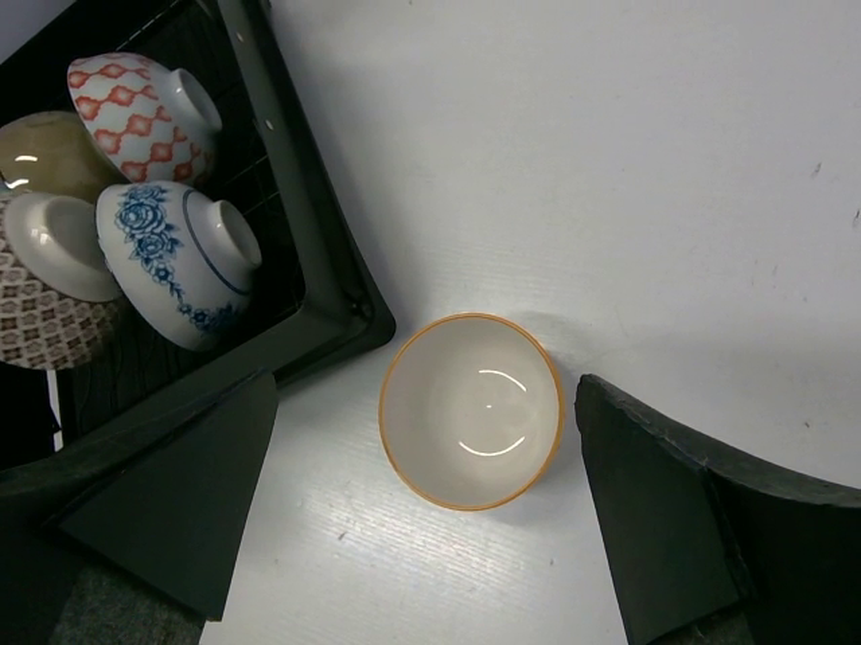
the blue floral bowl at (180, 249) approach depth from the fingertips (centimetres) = 14.3
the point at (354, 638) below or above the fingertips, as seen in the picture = below
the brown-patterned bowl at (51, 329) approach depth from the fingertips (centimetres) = 11.2
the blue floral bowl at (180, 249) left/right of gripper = left
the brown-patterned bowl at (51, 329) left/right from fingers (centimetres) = left: 22.8
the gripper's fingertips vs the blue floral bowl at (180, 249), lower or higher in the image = lower
